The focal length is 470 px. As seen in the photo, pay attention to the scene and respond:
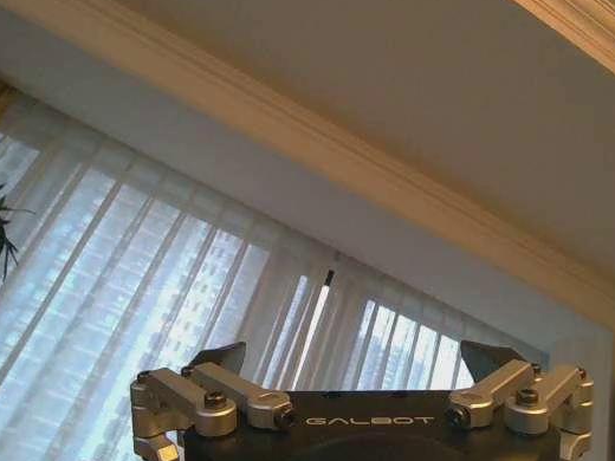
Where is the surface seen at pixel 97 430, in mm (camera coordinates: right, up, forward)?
(-993, -950, 2211)

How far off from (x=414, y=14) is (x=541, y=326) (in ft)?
6.518

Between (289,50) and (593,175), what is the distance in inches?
49.42

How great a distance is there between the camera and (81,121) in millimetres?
2410

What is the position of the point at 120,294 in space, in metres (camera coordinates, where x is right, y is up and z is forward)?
(-0.969, -0.333, 2.440)

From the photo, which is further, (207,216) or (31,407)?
(207,216)

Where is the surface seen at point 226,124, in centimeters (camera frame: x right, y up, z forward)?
(-33.5, 43.9, 195.7)

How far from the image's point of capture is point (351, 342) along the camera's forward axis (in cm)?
286.4

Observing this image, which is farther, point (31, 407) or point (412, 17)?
point (31, 407)

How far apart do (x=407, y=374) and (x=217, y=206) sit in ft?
5.204

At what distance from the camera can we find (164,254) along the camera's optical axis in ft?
8.505

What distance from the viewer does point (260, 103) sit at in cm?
200.5

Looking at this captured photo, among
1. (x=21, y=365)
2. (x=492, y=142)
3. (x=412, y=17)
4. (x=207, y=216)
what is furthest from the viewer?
(x=207, y=216)

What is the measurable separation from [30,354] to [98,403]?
392mm

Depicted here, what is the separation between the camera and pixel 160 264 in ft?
8.417

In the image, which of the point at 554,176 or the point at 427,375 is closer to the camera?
the point at 554,176

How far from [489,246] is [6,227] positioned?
7.760 feet

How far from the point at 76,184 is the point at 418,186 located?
5.871 ft

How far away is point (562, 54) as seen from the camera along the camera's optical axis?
135.3 cm

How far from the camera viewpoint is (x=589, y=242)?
210.5cm

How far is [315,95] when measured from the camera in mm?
1931

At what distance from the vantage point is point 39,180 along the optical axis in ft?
8.163

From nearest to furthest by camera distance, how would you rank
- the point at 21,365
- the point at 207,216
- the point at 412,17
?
the point at 412,17 < the point at 21,365 < the point at 207,216
